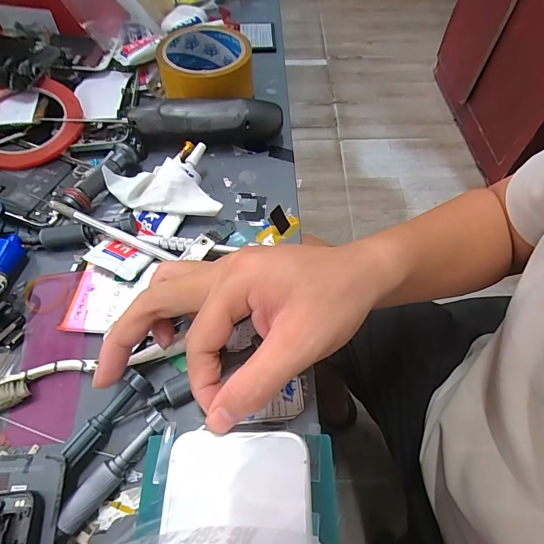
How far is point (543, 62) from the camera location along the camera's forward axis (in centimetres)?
102.2

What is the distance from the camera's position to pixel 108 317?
0.849 feet

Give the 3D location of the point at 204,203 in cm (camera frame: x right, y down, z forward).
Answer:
(-5.7, -5.8, 30.2)

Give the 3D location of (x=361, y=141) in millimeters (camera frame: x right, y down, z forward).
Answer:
(369, -534, 1464)

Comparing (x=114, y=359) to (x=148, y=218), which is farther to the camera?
(x=148, y=218)

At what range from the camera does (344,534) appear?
0.776 meters

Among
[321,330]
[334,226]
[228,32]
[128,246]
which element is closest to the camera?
[321,330]

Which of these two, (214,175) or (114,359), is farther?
(214,175)

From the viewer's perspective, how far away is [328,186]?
134.8cm

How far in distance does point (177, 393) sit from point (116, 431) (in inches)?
1.76

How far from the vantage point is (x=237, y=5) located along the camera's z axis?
50.4cm

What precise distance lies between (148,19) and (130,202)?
0.294 m

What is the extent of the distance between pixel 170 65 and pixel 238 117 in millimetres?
91

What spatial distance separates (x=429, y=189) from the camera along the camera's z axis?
1301 mm

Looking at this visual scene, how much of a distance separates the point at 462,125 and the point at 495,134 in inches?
10.47

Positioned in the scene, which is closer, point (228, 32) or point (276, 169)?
point (276, 169)

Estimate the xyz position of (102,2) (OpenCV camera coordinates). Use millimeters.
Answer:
(-189, -300, 398)

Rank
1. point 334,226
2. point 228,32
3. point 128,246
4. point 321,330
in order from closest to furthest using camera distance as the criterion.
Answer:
point 321,330 → point 128,246 → point 228,32 → point 334,226

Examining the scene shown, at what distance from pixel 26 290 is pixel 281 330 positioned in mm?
209

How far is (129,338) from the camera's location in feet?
0.693

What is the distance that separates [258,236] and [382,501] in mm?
766

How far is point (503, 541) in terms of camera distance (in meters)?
0.257

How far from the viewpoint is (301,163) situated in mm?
1413
